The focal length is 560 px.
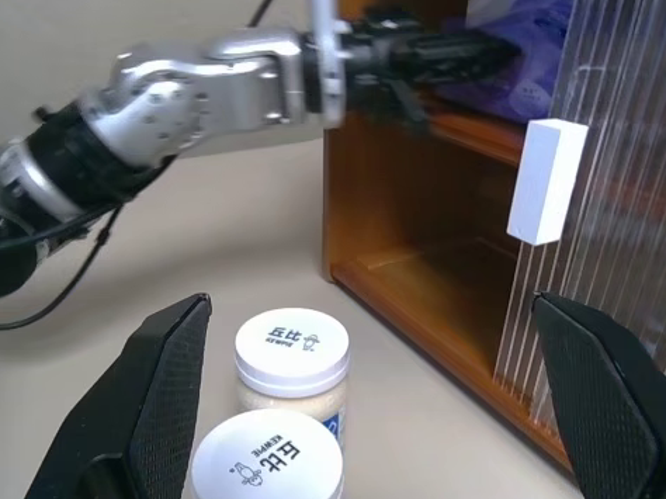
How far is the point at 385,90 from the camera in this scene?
0.323 metres

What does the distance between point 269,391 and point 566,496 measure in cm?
17.5

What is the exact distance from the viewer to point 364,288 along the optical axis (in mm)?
423

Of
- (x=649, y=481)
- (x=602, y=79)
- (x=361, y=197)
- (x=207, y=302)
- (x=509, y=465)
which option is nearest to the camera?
(x=649, y=481)

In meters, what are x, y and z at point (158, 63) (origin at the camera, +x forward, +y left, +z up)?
(0.293, 0.092, 0.097)

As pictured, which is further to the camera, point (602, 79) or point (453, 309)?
point (453, 309)

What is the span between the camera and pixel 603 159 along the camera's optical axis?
0.236m

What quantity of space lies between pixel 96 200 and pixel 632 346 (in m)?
0.300

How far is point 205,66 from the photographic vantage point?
30.0 centimetres

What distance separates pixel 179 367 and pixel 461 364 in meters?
0.280

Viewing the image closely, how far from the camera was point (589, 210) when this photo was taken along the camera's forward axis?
9.69 inches

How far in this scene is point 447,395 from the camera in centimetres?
35.4

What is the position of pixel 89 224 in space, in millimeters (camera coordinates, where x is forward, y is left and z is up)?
(327, 145, 15)

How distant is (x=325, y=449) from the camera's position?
194mm

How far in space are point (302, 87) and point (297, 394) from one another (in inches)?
6.85

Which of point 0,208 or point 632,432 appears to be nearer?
point 632,432

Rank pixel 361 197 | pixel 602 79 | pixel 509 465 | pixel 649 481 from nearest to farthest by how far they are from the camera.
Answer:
1. pixel 649 481
2. pixel 602 79
3. pixel 509 465
4. pixel 361 197

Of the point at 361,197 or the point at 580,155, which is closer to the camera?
the point at 580,155

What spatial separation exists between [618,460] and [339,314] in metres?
0.357

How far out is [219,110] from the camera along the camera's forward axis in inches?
12.28

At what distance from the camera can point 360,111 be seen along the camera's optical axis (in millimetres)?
340

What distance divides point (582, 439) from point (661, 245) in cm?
17.2

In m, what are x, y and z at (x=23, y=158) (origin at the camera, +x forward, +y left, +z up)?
(0.300, 0.169, 0.050)
